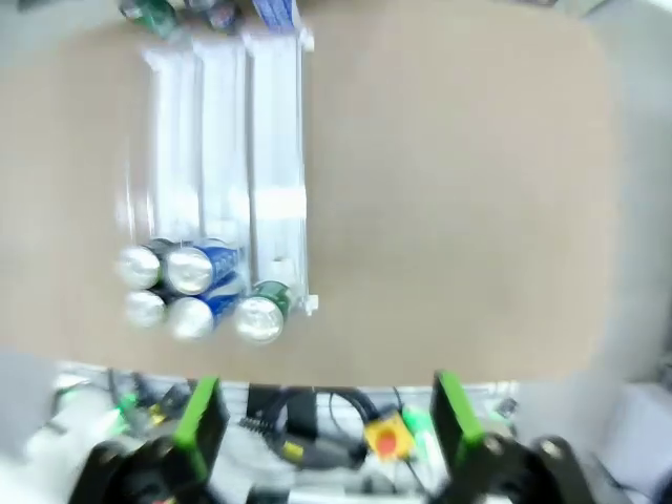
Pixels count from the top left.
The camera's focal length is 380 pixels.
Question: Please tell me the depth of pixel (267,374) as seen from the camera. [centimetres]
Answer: around 55.6 centimetres

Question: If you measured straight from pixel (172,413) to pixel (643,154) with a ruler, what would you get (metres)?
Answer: around 2.022 metres

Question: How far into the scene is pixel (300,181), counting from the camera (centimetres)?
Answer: around 49.8 centimetres

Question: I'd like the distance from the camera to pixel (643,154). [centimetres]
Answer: around 129.6 centimetres

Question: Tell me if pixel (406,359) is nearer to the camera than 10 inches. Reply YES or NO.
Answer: NO

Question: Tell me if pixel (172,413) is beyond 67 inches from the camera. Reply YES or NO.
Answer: NO

